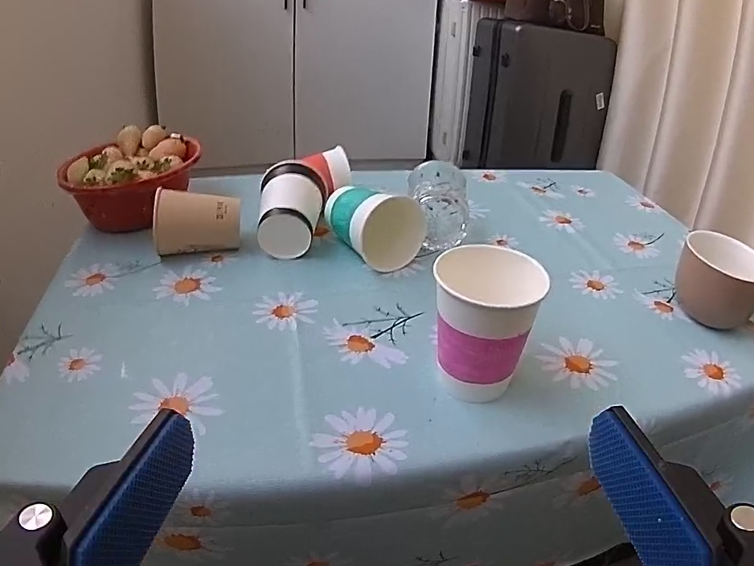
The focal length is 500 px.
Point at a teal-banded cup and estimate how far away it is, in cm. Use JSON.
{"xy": [381, 226], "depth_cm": 45.5}
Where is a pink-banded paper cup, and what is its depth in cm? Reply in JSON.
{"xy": [470, 367], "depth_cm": 31.9}
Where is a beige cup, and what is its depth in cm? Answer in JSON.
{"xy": [724, 280], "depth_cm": 38.0}
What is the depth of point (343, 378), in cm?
35.2
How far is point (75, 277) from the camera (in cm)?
43.3
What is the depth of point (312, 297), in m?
0.436
